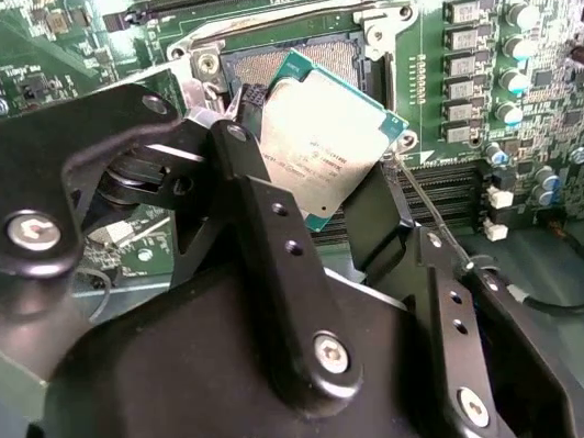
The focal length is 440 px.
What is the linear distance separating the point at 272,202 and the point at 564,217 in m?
0.21

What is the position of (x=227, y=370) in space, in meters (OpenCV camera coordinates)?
(-0.009, 0.022, 0.063)

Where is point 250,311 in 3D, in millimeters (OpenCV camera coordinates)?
(-7, 16, 74)

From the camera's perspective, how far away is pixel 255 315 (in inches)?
2.90

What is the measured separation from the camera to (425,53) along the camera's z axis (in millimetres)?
185

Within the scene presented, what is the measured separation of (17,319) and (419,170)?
0.19 m

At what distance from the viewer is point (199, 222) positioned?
11.6cm

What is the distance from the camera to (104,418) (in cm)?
5.0

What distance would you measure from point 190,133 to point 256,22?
3.23 inches

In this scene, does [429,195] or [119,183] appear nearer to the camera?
[119,183]

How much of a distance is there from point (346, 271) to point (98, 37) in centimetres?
16.4

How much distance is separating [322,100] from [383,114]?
0.02 metres

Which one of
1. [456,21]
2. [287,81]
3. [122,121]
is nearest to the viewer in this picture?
[122,121]

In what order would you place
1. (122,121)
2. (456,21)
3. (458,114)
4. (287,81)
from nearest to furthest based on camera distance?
1. (122,121)
2. (287,81)
3. (456,21)
4. (458,114)

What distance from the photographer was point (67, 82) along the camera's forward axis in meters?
0.19

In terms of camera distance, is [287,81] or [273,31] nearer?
[287,81]

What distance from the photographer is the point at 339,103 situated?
14.2 centimetres

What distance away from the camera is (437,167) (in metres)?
0.22

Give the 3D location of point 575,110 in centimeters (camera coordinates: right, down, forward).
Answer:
(13.0, -5.0, 20.1)

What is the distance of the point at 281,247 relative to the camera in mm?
81

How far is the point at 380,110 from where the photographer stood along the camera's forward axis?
5.73 inches

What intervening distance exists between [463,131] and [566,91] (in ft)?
0.16

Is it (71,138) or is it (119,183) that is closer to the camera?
(71,138)
